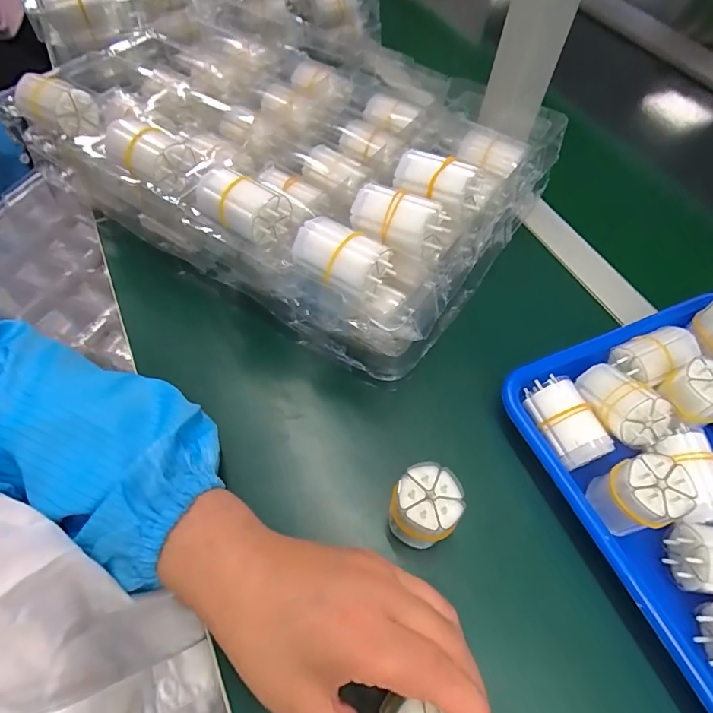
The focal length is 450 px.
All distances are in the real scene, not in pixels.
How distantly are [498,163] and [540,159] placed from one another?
3.7 centimetres

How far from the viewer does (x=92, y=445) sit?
0.254 meters

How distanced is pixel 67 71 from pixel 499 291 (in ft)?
1.579

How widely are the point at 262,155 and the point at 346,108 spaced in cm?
10.8

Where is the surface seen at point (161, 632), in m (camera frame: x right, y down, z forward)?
(-0.120, 0.170, 0.279)

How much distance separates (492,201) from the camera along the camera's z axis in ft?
1.145

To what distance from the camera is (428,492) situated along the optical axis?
0.868ft

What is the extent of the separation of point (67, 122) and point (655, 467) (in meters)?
0.495

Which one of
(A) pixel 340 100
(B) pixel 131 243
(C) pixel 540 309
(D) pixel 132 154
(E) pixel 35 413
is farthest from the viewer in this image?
(C) pixel 540 309

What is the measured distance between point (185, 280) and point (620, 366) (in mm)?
376

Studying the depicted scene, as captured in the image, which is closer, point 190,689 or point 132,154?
point 190,689

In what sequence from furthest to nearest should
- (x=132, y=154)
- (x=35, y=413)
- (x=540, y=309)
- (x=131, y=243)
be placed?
(x=540, y=309) → (x=131, y=243) → (x=132, y=154) → (x=35, y=413)

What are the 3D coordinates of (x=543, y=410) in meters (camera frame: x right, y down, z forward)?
(0.133, 0.038, 0.322)

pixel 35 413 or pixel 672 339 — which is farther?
pixel 672 339

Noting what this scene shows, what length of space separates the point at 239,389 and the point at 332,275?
7.77 inches

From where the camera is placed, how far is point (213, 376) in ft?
1.481

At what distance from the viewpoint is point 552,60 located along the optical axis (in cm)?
40.9

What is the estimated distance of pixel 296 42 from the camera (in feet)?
1.640

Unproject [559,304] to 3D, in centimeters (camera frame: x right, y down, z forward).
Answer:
(23.5, -6.0, 52.6)

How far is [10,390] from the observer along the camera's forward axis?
26.1 centimetres

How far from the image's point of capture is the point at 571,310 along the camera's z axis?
1.726ft

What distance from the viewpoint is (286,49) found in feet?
1.643
